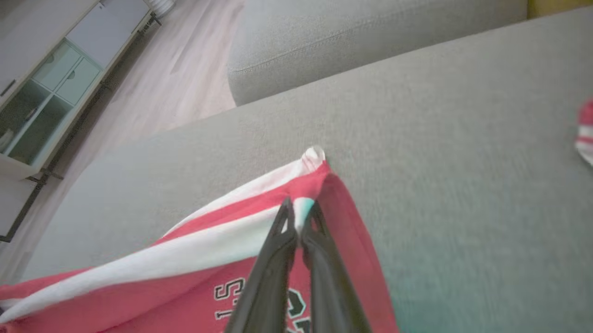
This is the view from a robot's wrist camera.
Question: Tell me how far into the scene the surface at 411,151 sits, measured from the camera. I need it in centimeters. Format: JSON
Answer: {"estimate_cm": 17.9}

Question: Give me the depth of the surface at 396,238. I need it in centimeters. Format: JSON
Answer: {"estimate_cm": 15.3}

Question: I need to know if the surface at 406,119 is closer than 30 cm to the camera. Format: JSON
Answer: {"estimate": true}

